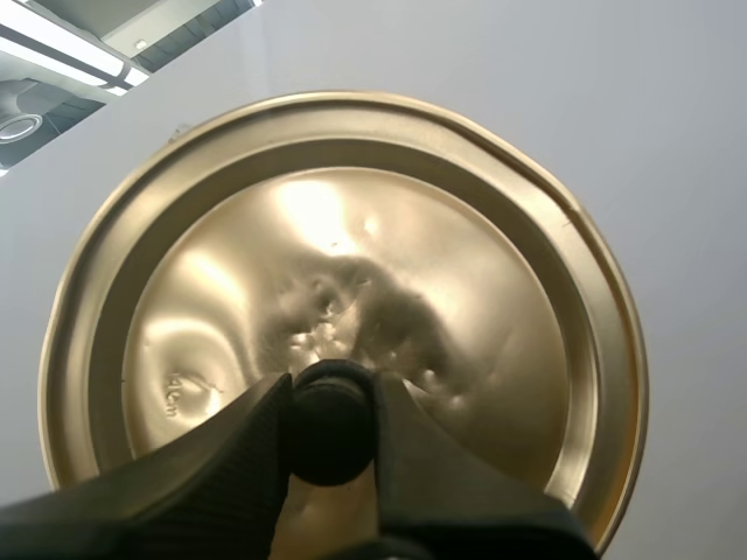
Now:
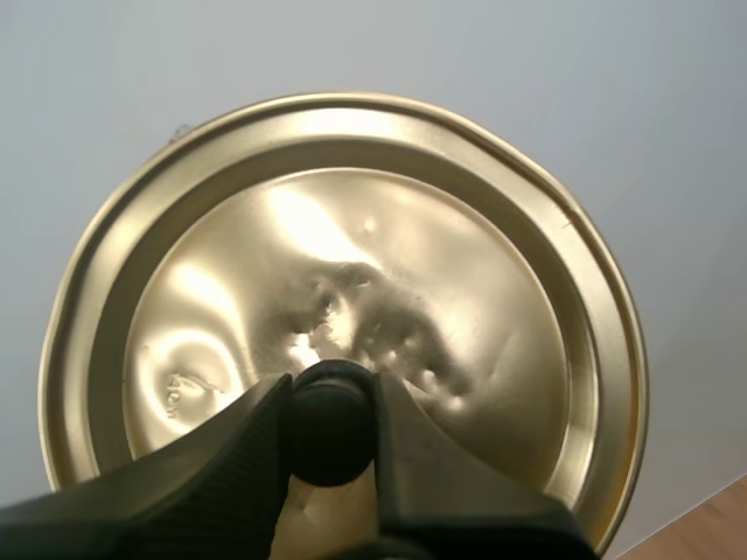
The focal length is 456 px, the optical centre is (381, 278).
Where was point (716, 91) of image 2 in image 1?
out of view
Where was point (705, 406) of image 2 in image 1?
out of view
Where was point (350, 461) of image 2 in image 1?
on the gripper
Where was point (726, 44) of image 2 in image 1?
out of view
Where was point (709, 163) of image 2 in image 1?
out of view
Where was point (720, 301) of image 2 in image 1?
out of view
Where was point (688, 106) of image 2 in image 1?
out of view
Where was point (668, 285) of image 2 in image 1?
out of view
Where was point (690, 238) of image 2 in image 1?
out of view
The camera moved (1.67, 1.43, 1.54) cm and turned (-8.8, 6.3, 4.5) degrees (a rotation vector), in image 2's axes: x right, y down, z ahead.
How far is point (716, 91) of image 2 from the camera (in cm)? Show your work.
Match in image 1: out of view, so can't triangulate
Depth by eye ≈ 35.2 cm
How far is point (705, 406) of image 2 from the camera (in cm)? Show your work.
Match in image 1: out of view, so can't triangulate
Depth by eye ≈ 49.0 cm
